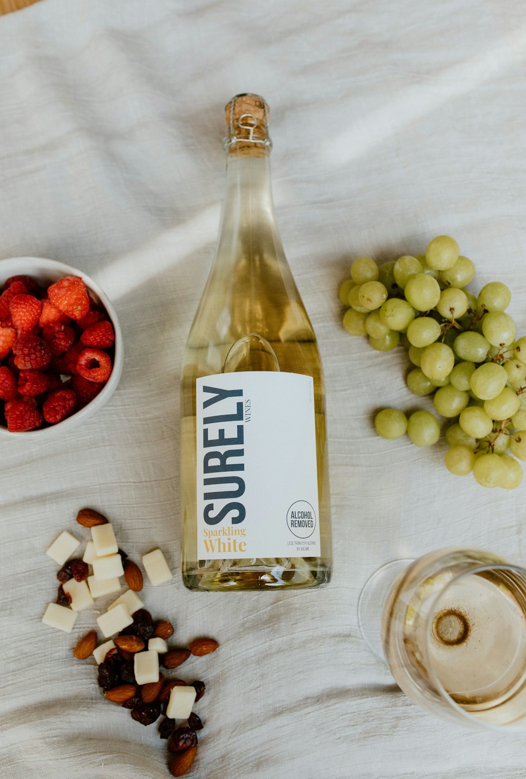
Input: Tell me if the glass wine bottle near (251, 398) would slide into a 3.8 cm opening without touching the sides. (Y/N)
Output: N
Input: From the image, estimate how long the white bottle label near (256, 466) really is. (in cm) Digits only.
Output: 10.7
Input: Roughly how long would you say the bottle base near (258, 578) is in cm? Digits only.
Output: 8.9
Input: Please give distance of the white bottle label near (256, 466) from the glass wine bottle near (251, 398). (in cm) Digits only.
Output: 3.9
Input: What's the z-distance of the white bottle label near (256, 466) from the camera in cm? Digits only.
Output: 44.7
Input: Exceeds 4 cm in width: the cork stopper near (248, 126)? (Y/N)
Output: N
Input: How much length does the glass wine bottle near (251, 398) have in cm? Digits only.
Output: 30.1
